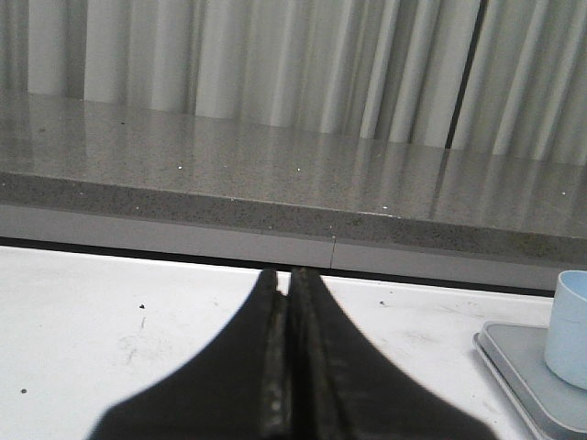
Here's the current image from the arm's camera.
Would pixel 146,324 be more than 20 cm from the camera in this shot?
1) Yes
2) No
1) Yes
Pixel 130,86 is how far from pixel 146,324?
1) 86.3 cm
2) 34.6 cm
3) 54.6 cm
1) 86.3 cm
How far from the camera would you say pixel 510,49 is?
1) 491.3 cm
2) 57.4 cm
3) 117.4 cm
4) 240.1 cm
3) 117.4 cm
